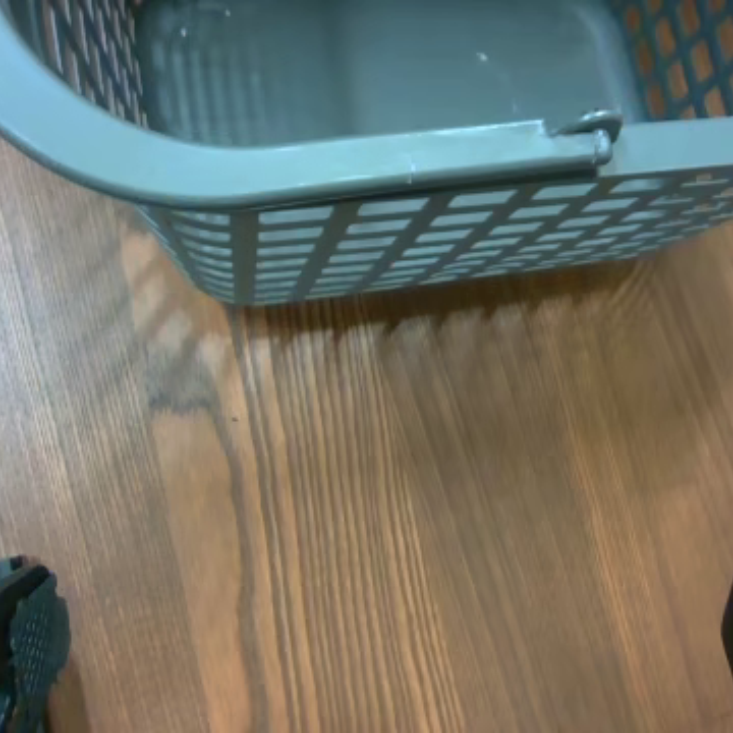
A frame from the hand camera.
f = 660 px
- how far in front of the tool tip is the basket near column 357, row 145, along the approach
Tell me briefly.
- 0.110 metres more.
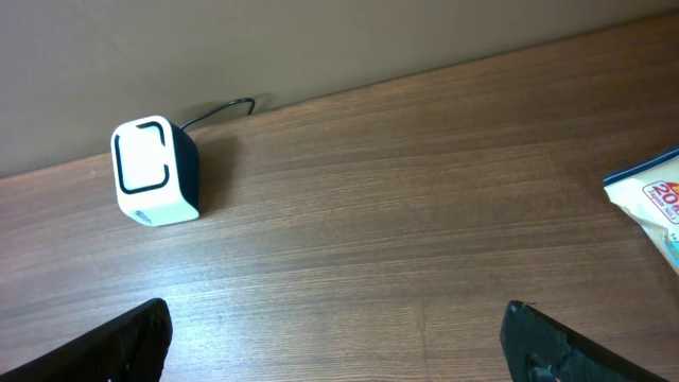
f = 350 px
- how far in front of the tool tip is the crinkled packet near column 642, row 186, along the approach
Tell me briefly.
- 0.217 metres more.
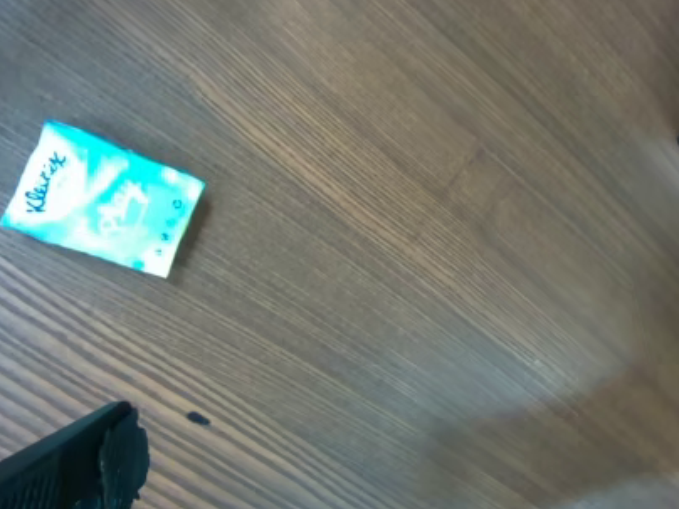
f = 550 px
- how far in front of the tool tip is the crinkled packet near column 101, row 202, along the approach
Tell me briefly.
- 0.162 metres more.
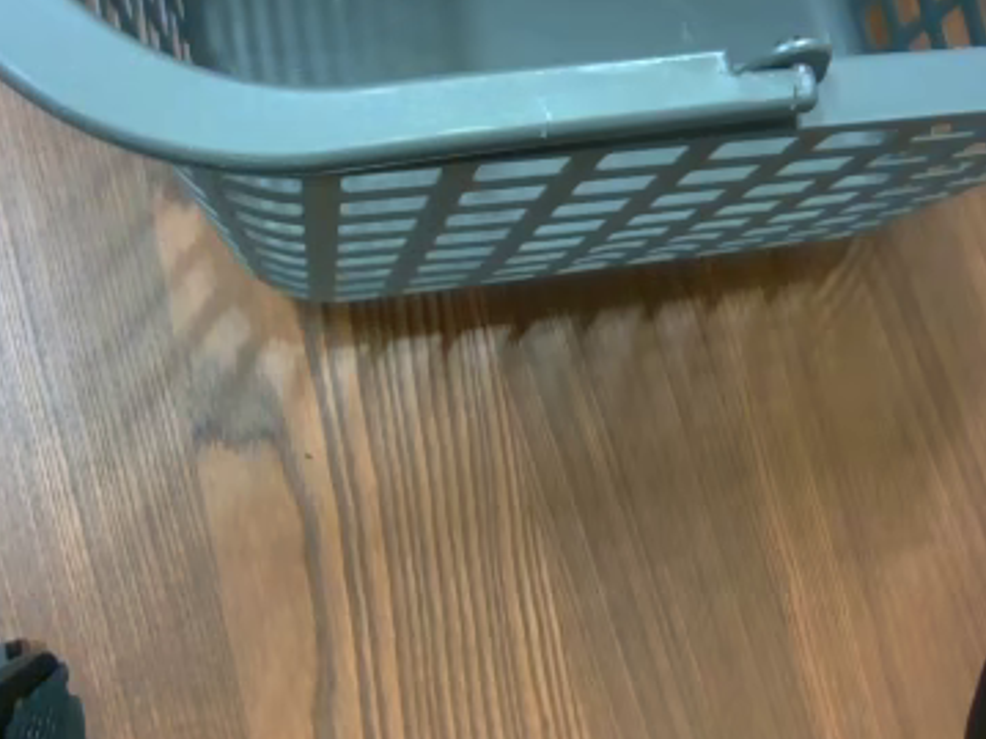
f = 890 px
- how far in front of the tool tip is the basket near column 473, row 86, along the approach
Tell me briefly.
- 0.110 metres more.
